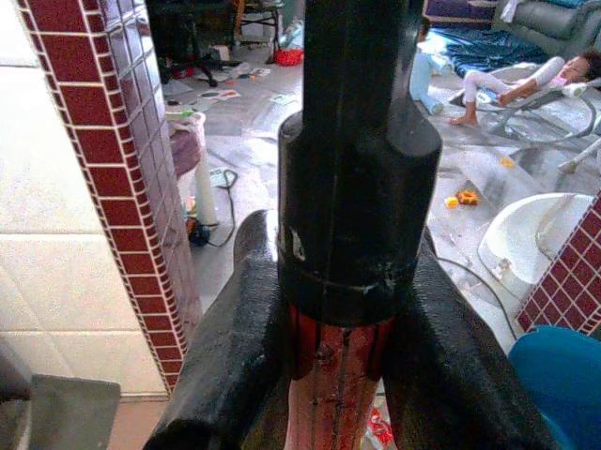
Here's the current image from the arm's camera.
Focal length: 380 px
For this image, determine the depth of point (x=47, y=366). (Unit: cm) around 77.5 centimeters
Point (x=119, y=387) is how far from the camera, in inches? around 32.9 inches
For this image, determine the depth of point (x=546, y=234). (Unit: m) around 1.211 meters
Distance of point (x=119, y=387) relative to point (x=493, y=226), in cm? around 113.1 centimeters
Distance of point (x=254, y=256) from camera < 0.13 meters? yes
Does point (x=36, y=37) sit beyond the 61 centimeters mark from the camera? no
